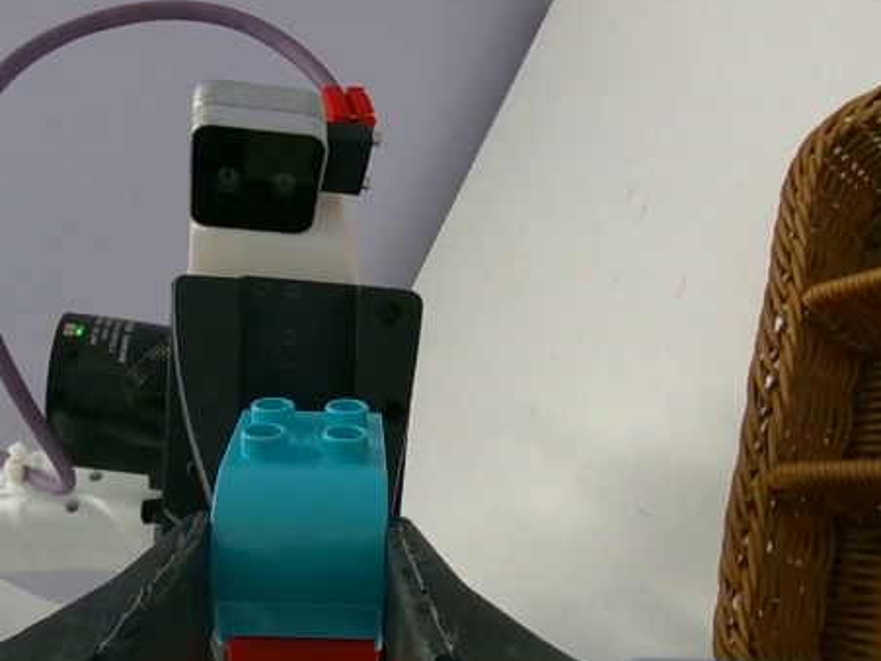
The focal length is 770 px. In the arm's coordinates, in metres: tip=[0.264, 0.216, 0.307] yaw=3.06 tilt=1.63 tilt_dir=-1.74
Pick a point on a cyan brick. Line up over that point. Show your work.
Cyan brick: at (303, 527)
Spot straight below the gripper: (299, 530)
Offset right in the image ≈ 0.006 m
Offset up in the image ≈ -0.005 m
Image right, in the arm's axes = (cos(yaw), sin(yaw)) = (cos(3.06), sin(3.06)) = (-0.997, 0.082)
Image up, in the arm's axes = (-sin(yaw), cos(yaw)) = (-0.082, -0.997)
Move = offset right * image right + offset up * image up = 0.006 * (-0.997, 0.082) + (-0.005) * (-0.082, -0.997) = (-0.006, 0.005) m
Goal = tip + move = (0.264, 0.216) + (-0.006, 0.005) = (0.258, 0.221) m
Length of the move = sqrt((-0.006)^2 + 0.005^2) = 0.008 m
Lined up already (within 0.02 m)? 0.008 < 0.02, so yes
